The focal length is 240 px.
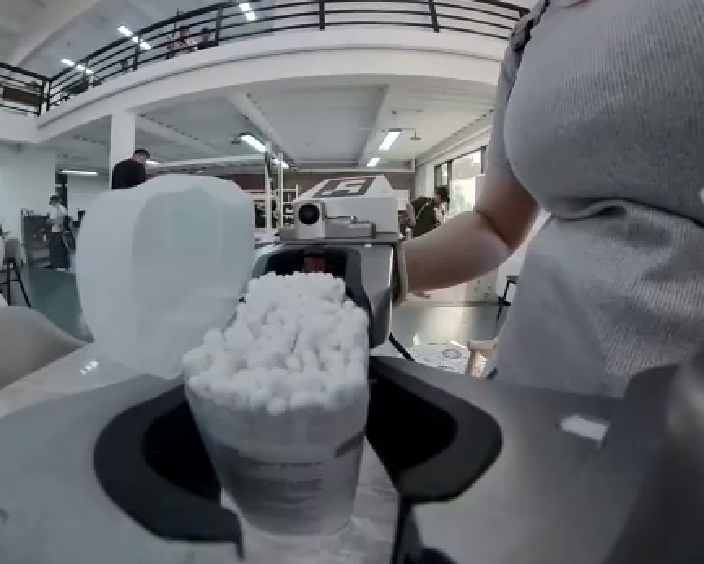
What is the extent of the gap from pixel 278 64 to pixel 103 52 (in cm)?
318.0

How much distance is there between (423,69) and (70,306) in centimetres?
470.7

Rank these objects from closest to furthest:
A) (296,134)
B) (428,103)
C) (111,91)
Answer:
(111,91) → (428,103) → (296,134)

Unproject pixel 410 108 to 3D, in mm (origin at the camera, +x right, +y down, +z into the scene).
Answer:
(1007, -2564, 3191)

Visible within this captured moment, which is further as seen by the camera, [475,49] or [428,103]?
[428,103]

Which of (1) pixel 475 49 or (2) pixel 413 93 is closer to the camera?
(1) pixel 475 49

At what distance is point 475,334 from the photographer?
89.93 inches

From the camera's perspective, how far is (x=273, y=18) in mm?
1714

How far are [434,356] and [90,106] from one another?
471.1 centimetres

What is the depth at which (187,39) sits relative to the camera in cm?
169.3

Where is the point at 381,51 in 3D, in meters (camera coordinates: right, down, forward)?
(0.419, -2.229, 1.818)

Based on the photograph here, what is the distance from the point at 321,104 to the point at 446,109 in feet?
6.360

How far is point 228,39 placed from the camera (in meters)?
1.740

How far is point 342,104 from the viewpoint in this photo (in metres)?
3.059

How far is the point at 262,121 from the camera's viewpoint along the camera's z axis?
3.204 m

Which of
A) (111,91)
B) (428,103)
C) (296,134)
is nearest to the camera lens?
(111,91)

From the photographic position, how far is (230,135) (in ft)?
12.952

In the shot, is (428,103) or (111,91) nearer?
(111,91)

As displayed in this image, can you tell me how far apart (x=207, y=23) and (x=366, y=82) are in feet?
7.292

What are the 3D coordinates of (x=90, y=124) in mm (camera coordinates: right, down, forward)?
(-3673, -2163, 1764)

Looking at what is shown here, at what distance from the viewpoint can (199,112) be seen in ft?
9.054

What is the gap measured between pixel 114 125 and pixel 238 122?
210.8 centimetres

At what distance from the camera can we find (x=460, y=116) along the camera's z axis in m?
3.416
